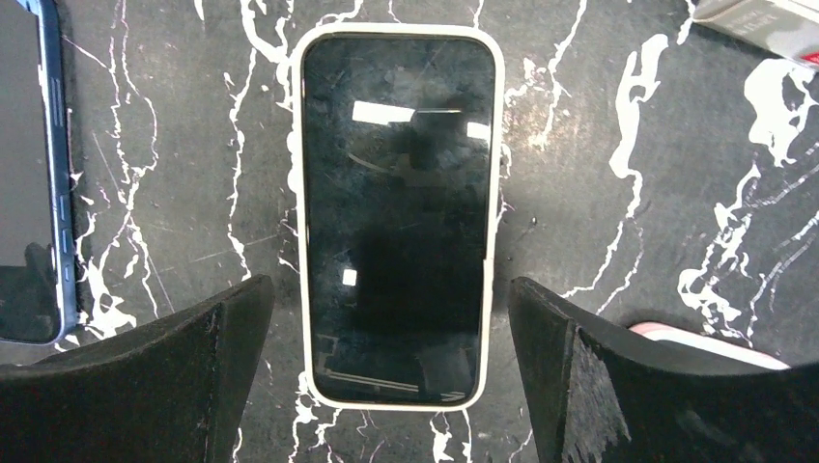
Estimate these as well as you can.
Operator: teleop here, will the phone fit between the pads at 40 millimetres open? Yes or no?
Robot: no
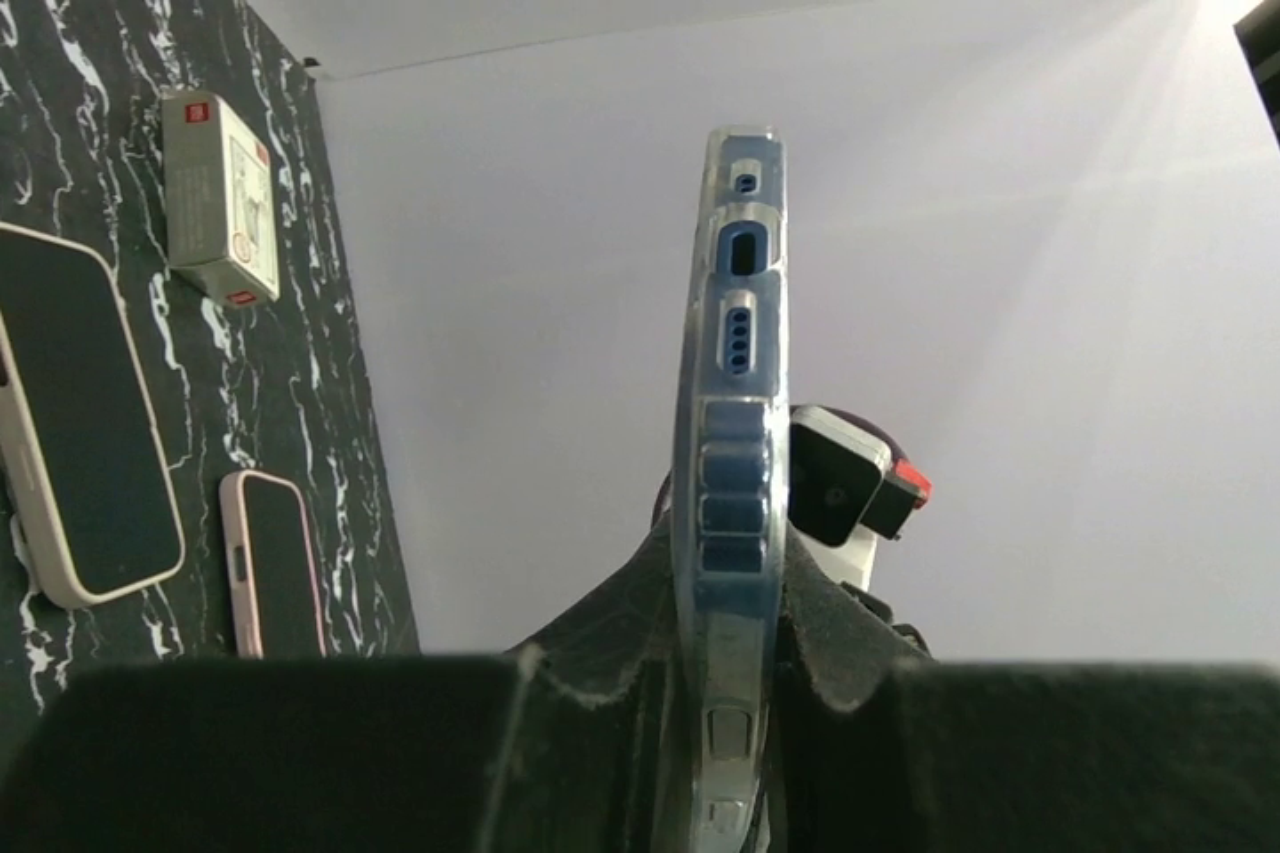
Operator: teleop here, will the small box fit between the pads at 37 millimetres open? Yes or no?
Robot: no
